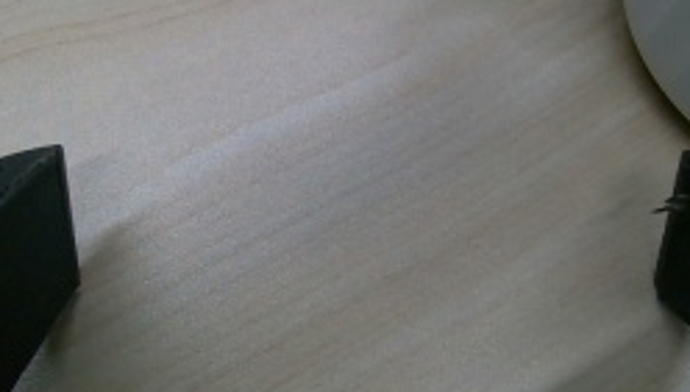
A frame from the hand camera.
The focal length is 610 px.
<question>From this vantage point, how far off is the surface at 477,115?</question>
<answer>11.0 cm</answer>
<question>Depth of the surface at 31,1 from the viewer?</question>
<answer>11.6 cm</answer>
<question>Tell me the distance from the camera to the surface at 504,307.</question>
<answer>9.8 cm</answer>
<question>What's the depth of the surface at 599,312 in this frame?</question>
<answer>9.8 cm</answer>
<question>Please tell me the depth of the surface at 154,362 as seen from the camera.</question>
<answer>9.2 cm</answer>
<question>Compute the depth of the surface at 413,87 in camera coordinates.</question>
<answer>11.2 cm</answer>
